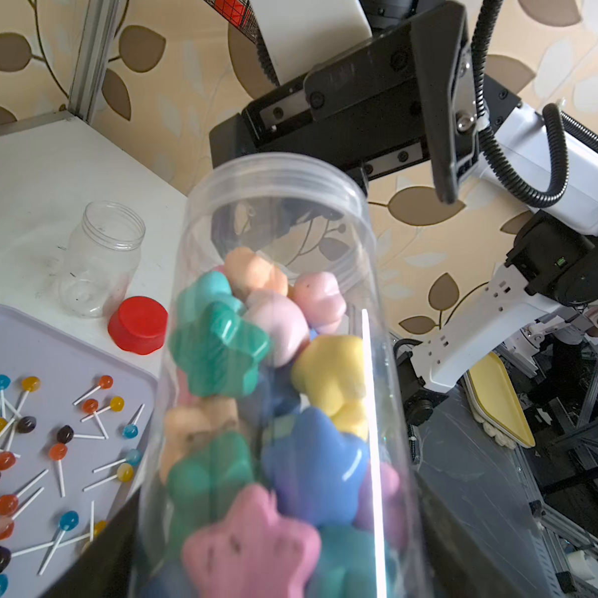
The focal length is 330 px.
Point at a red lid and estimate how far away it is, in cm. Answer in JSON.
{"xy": [137, 322], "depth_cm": 42.2}
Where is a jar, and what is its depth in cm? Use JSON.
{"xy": [101, 260], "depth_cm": 36.4}
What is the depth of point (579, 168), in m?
0.31
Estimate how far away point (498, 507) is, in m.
0.67
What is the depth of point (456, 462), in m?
0.68
